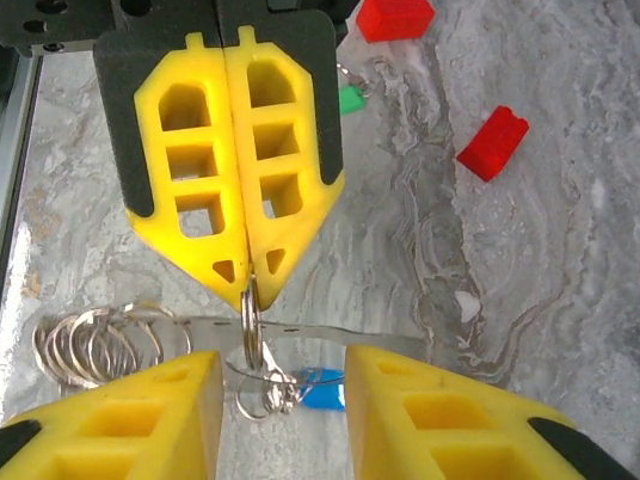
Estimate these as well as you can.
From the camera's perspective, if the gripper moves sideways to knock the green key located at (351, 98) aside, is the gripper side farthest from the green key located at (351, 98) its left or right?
left
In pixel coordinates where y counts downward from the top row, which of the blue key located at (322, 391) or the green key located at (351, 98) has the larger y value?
the blue key
